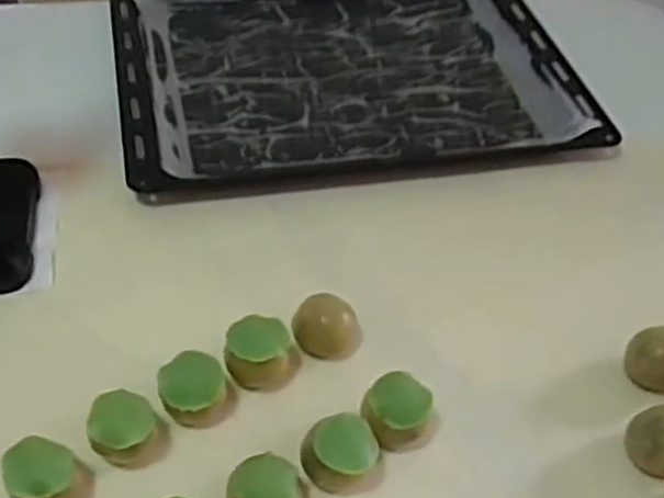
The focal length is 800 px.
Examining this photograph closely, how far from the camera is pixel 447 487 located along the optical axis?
18.34 inches

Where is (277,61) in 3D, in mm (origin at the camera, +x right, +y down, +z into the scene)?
(-52, -170, 734)

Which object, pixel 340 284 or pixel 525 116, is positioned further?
pixel 525 116

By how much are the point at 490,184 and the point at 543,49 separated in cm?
17.8

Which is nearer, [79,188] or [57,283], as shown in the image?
[57,283]

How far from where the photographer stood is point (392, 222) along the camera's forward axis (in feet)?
2.008

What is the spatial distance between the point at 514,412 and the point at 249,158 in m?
0.282

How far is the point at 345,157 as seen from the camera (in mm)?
645

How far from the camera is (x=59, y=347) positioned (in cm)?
50.9

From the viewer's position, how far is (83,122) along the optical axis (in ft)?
2.047

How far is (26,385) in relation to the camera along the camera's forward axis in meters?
0.491

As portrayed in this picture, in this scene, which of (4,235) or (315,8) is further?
(315,8)

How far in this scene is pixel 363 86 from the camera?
716mm

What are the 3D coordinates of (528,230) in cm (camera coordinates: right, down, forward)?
(14.5, -1.3, 61.8)

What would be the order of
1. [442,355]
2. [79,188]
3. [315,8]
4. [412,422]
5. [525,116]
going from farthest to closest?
[315,8], [525,116], [79,188], [442,355], [412,422]

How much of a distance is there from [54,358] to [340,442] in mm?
202

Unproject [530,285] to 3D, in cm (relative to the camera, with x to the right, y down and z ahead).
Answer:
(13.9, 2.7, 58.3)

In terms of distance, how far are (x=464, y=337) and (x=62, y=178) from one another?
1.045ft

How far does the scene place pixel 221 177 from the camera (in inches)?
24.35

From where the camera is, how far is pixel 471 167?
66.0cm

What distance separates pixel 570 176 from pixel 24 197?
0.423 m

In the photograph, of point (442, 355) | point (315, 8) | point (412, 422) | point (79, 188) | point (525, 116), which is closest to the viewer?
point (412, 422)

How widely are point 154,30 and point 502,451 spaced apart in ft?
1.605
